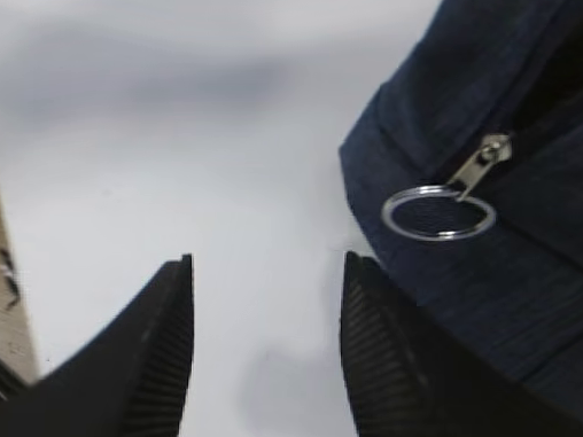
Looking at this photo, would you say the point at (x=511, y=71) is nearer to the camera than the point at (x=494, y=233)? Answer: Yes.
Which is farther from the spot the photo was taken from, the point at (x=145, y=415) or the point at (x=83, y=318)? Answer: The point at (x=83, y=318).
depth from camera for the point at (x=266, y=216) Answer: 26.1 cm.
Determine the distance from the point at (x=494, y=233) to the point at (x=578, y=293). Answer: 2.6 cm.
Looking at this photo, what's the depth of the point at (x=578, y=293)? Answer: 15.9 cm.
